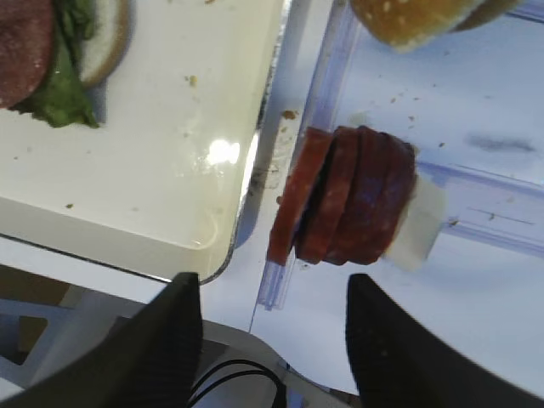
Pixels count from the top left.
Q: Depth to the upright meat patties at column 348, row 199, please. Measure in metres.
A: 0.165
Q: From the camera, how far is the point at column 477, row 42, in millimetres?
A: 195
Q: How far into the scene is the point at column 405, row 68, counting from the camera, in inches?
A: 8.0
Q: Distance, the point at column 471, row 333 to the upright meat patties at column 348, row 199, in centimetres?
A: 14.0
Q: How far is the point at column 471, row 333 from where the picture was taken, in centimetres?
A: 24.3
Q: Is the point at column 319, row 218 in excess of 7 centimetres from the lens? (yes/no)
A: Yes.
